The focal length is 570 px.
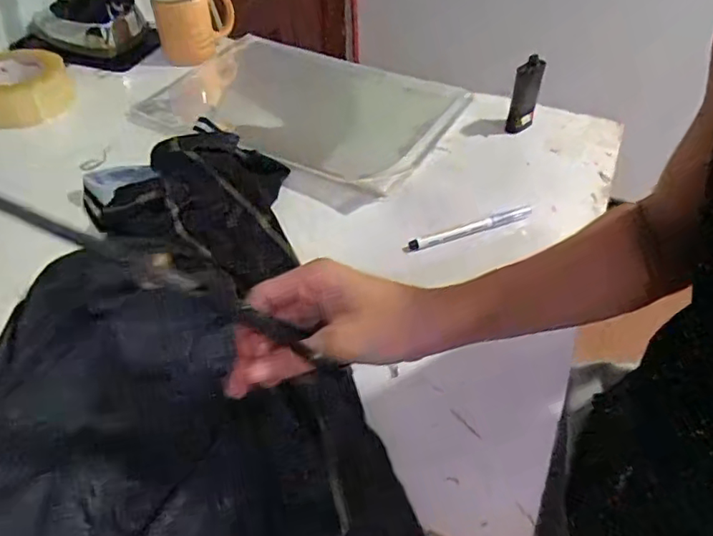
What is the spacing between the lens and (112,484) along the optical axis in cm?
37.0

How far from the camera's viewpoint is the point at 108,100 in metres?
0.84

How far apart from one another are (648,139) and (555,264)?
1.03m

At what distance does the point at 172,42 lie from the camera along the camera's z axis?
0.88 meters

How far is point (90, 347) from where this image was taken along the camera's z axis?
43.7 centimetres

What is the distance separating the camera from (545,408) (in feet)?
1.48

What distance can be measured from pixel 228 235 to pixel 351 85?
1.276 ft

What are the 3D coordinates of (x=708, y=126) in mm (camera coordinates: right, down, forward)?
(232, -93, 376)

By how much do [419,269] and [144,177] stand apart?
313 millimetres

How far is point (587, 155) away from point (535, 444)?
1.320ft

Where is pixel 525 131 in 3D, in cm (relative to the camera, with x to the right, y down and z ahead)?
(21.4, -17.3, 72.5)

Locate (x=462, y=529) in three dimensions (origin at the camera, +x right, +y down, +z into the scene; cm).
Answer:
(7.2, 17.8, 38.8)

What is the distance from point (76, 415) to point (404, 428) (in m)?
0.24

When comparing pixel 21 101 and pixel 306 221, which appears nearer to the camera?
pixel 306 221

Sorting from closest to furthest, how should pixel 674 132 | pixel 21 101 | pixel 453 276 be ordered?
pixel 453 276, pixel 21 101, pixel 674 132

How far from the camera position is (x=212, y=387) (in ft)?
1.38

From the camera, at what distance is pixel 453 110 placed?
0.73 metres

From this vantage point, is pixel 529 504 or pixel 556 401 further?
pixel 556 401

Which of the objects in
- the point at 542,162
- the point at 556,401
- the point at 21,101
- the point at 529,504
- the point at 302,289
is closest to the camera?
the point at 302,289

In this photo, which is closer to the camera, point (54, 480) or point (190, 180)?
point (54, 480)

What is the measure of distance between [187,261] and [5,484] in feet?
0.73

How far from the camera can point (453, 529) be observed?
38.8 centimetres

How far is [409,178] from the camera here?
25.75 inches
